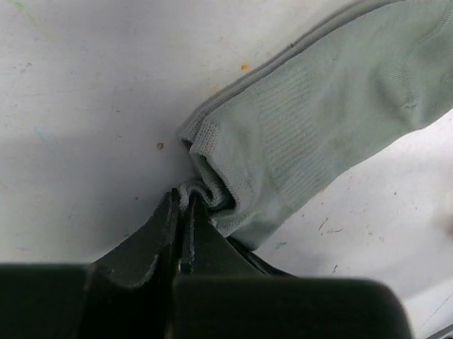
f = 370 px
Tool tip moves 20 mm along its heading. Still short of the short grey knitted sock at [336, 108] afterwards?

Yep

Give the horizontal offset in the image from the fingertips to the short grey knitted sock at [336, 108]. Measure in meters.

Right: 0.066 m

